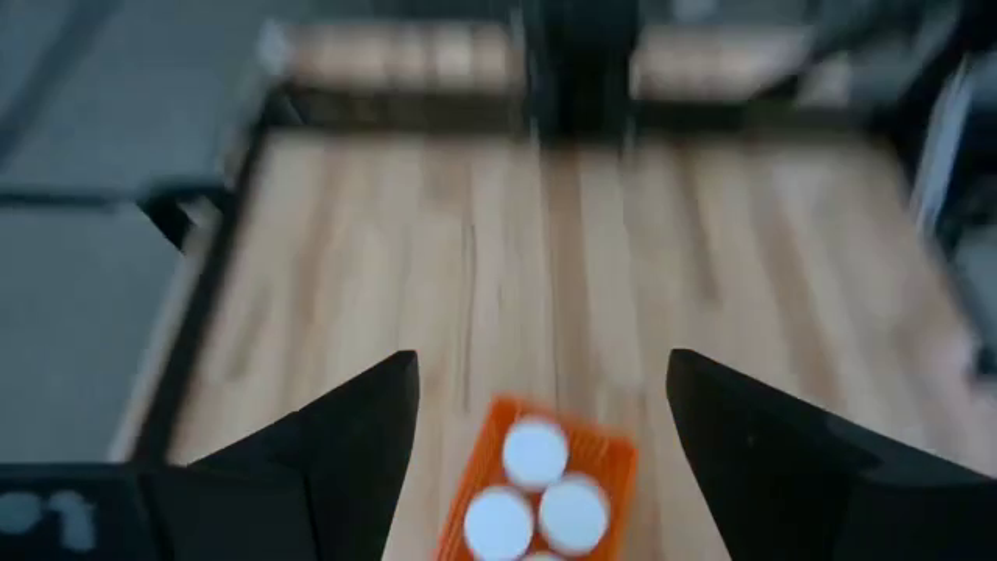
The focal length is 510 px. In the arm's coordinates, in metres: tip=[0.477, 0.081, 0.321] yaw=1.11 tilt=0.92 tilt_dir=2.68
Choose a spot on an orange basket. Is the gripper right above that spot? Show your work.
Orange basket: at (600, 451)
Where the gripper would land: (519, 528)
Offset right in the picture ~ 0.061 m
Offset up in the picture ~ 0.053 m
Picture right, in the arm's axes = (cos(yaw), sin(yaw)) = (cos(1.11), sin(1.11)) = (0.445, 0.896)
Picture up, in the arm's axes = (-sin(yaw), cos(yaw)) = (-0.896, 0.445)
Move = offset right * picture right + offset up * picture up = 0.061 * (0.445, 0.896) + 0.053 * (-0.896, 0.445) = (-0.020, 0.078) m
Goal = tip + move = (0.477, 0.081) + (-0.020, 0.078) = (0.457, 0.159) m
Length of the move = sqrt((-0.020)**2 + 0.078**2) = 0.081 m
Lined up (within 0.02 m)? 0.081 >= 0.02, so no
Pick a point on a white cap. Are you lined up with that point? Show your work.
White cap: at (535, 449)
Where the gripper would land: (519, 528)
Offset right in the picture ~ 0.012 m
Offset up in the picture ~ 0.048 m
Picture right, in the arm's axes = (cos(yaw), sin(yaw)) = (cos(1.11), sin(1.11)) = (0.445, 0.896)
Picture up, in the arm's axes = (-sin(yaw), cos(yaw)) = (-0.896, 0.445)
Move = offset right * picture right + offset up * picture up = 0.012 * (0.445, 0.896) + 0.048 * (-0.896, 0.445) = (-0.038, 0.032) m
Goal = tip + move = (0.477, 0.081) + (-0.038, 0.032) = (0.439, 0.113) m
Length of the move = sqrt((-0.038)**2 + 0.032**2) = 0.050 m
Lined up (within 0.02 m)? 0.050 >= 0.02, so no
